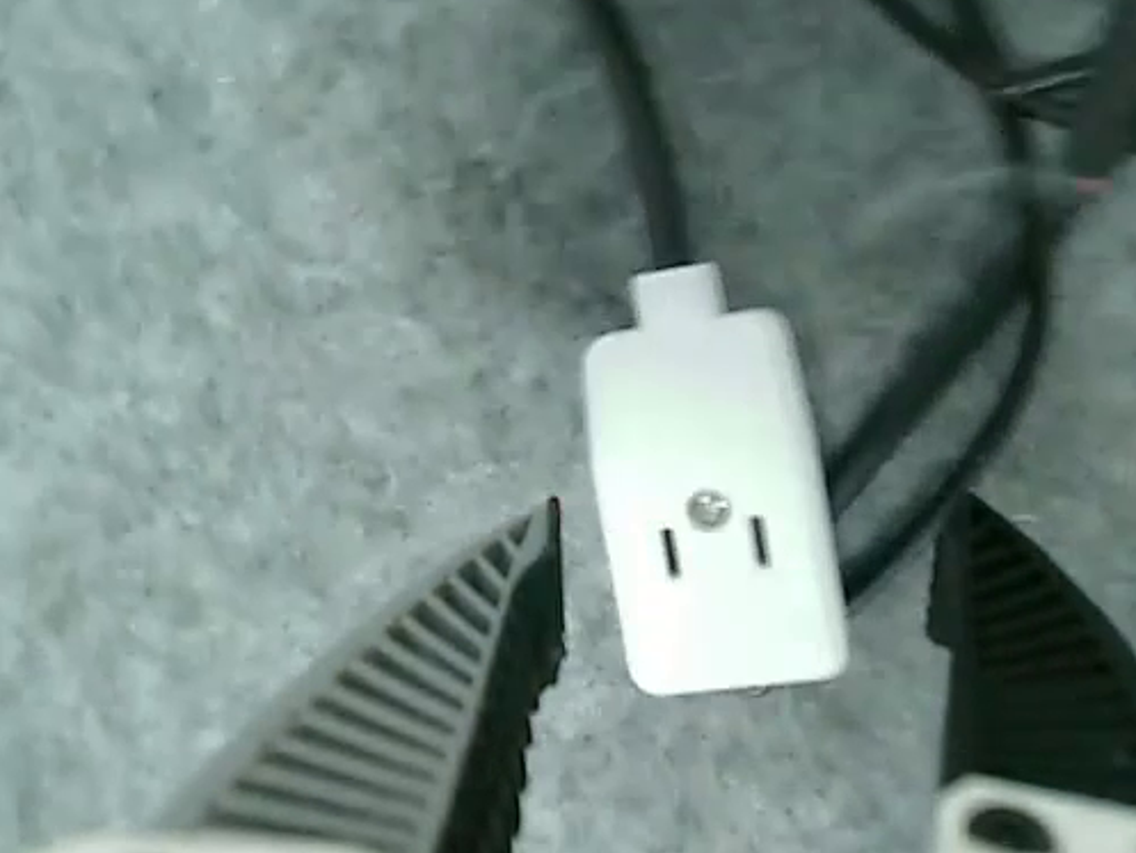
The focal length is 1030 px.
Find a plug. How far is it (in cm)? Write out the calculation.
Location: (702, 431)
Edge pixels: (674, 268), (742, 688)
Size in pixels = √((742 - 674)² + (688 - 268)²) = 425 px
True size ≈ 5.6 cm
Distance = focal length × true size / size in pixels = 1030 × 5.6 / 425 = 13.6 cm
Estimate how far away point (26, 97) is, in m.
0.16
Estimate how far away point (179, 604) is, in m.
0.17
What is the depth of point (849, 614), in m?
0.16
